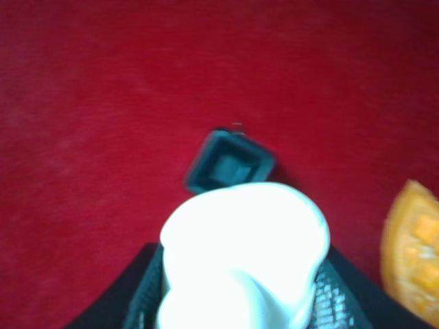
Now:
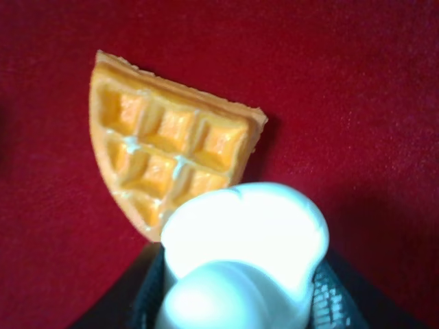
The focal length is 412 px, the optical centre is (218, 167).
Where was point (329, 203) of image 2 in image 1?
out of view
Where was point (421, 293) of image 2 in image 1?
out of view
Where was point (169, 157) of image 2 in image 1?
out of view
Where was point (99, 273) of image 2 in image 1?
out of view
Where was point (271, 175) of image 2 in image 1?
out of view
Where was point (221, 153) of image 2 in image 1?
out of view
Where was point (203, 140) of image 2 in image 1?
out of view
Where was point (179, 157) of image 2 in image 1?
out of view
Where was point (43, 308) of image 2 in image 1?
out of view
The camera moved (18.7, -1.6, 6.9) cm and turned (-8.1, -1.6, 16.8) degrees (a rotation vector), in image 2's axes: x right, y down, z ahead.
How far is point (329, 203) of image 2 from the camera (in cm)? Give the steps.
In image 1: out of view, so can't triangulate
Estimated depth ≈ 22.6 cm
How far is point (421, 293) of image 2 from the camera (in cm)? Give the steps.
In image 1: out of view, so can't triangulate
Estimated depth ≈ 23.3 cm
